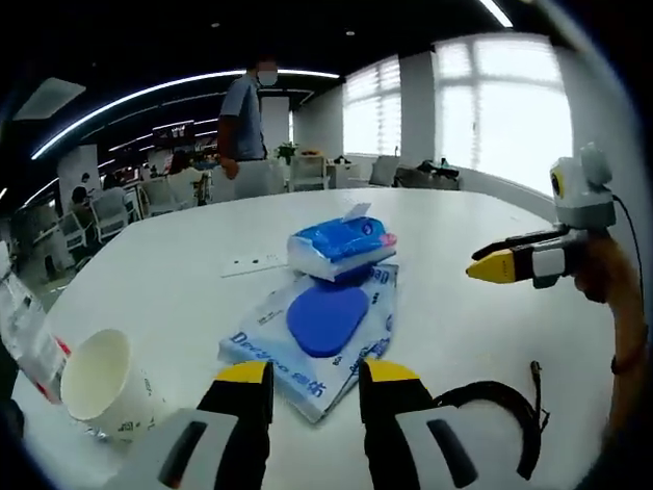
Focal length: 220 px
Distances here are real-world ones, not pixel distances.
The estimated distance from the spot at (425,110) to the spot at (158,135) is 367.0 cm.
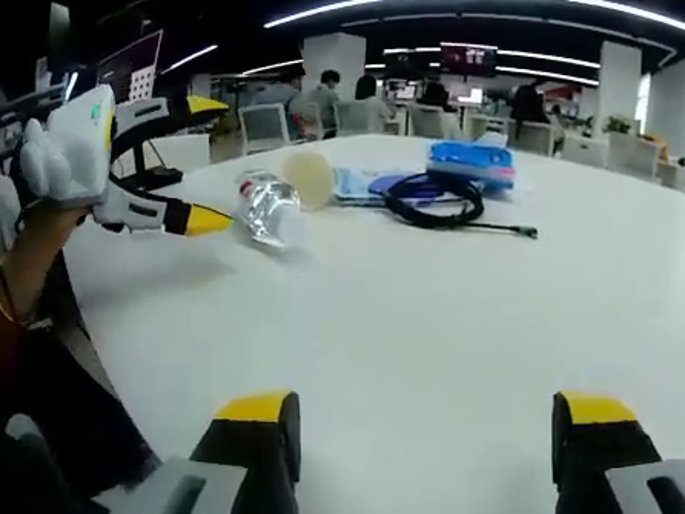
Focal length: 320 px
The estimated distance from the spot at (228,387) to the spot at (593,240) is 40.6 cm.
